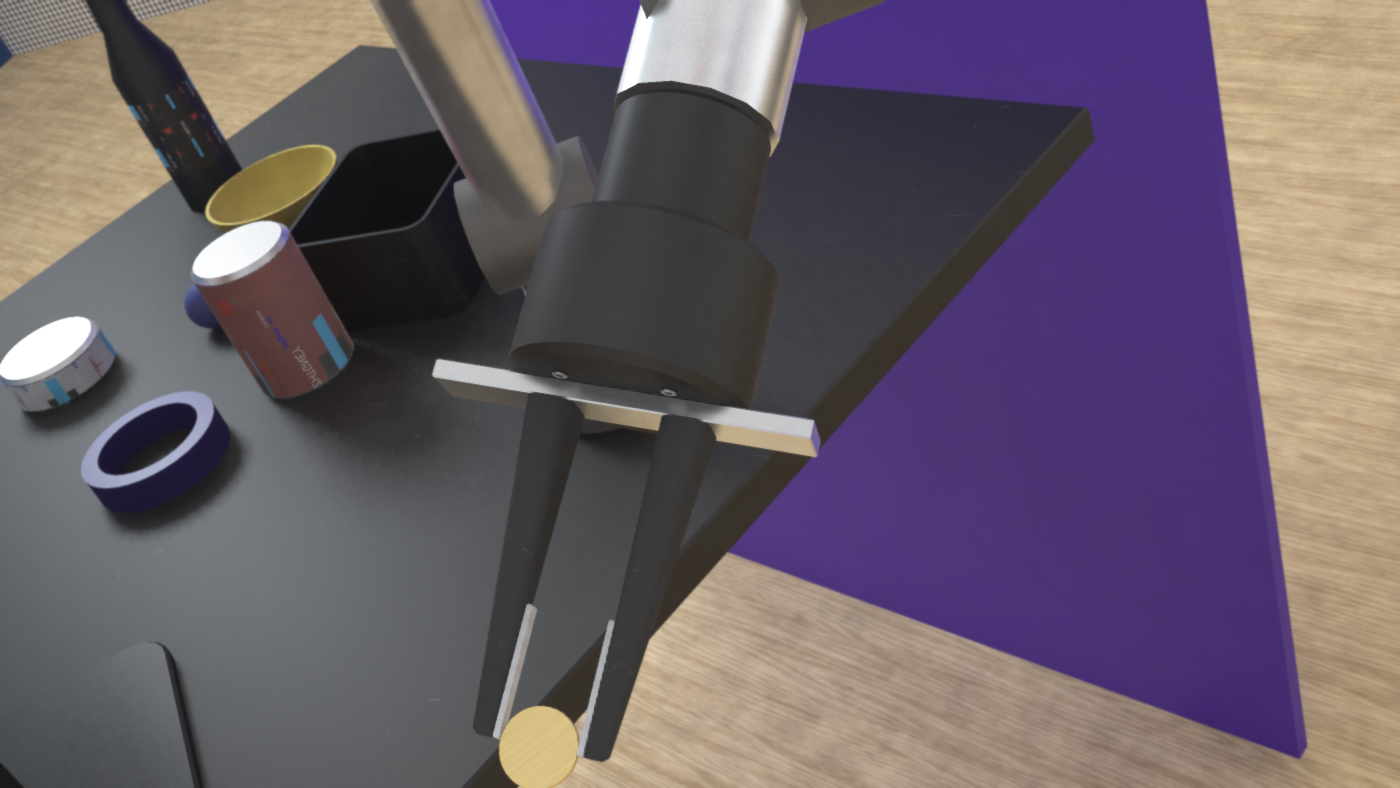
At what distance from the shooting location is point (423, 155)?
3.985 ft

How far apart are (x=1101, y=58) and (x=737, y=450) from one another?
1.723 ft

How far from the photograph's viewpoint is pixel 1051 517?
1.65 meters

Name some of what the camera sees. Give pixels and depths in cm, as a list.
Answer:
- can [57, 365]: 119.2 cm

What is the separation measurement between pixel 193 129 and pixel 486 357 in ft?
1.60

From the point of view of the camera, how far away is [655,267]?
44.2cm

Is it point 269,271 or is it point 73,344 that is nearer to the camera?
point 269,271

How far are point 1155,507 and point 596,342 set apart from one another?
1199 mm

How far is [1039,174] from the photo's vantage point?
40.86 inches

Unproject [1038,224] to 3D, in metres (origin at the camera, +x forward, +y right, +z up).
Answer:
(1.374, 0.303, 0.152)

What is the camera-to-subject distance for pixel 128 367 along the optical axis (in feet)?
4.03

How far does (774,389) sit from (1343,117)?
6.396ft

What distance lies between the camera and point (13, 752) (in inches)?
34.57

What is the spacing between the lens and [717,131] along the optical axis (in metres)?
0.47

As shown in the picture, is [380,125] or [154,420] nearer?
[154,420]

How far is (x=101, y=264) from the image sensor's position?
1.40 metres

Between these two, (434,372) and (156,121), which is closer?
(434,372)

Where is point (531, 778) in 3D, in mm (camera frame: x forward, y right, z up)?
(435, -48, -109)
